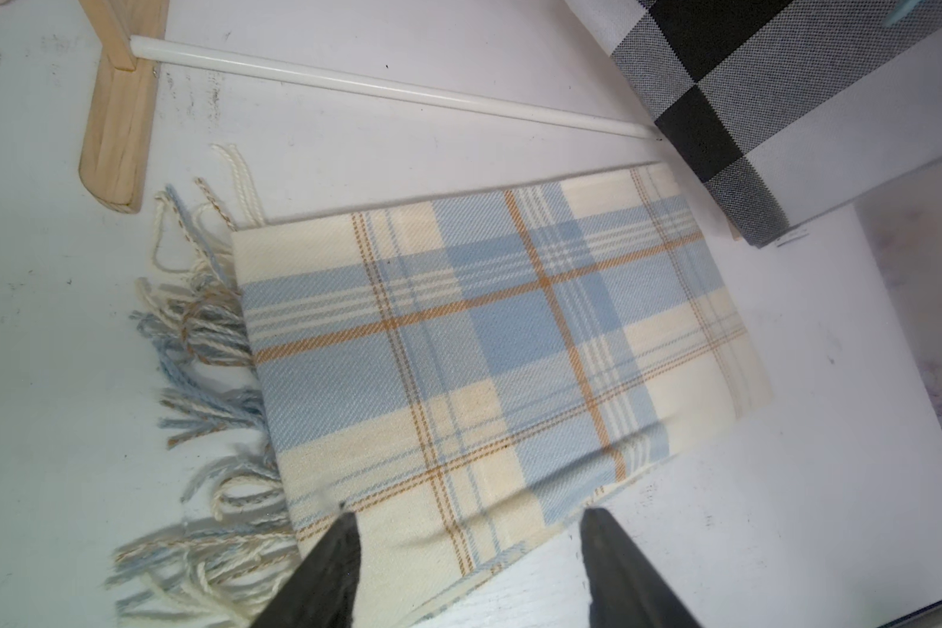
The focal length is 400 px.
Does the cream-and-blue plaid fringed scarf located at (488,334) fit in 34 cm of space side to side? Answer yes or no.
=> yes
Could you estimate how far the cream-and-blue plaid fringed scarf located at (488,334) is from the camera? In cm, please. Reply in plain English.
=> The cream-and-blue plaid fringed scarf located at (488,334) has a depth from the camera of 30.7 cm.
